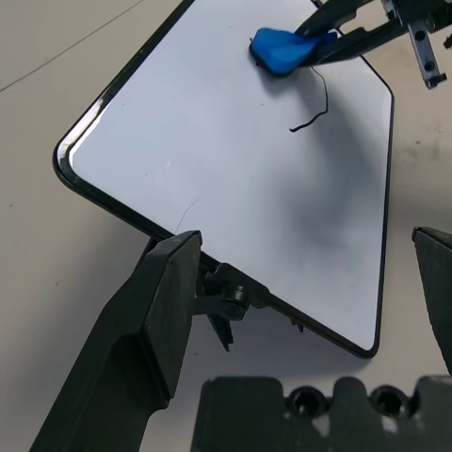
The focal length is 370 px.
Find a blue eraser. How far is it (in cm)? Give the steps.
Location: (278, 51)
Edge pixels: (291, 71), (293, 34)
Size in pixels = sqrt((293 - 291)^2 + (71 - 34)^2) = 37 px
Physical size: about 2.8 cm
Depth = focal length * physical size / size in pixels = 370 * 2.8 / 37 = 28.0 cm
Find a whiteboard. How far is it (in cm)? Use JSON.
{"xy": [192, 146], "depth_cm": 19.4}
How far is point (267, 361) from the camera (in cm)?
22.6
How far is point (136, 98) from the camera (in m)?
0.179
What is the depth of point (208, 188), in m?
0.193
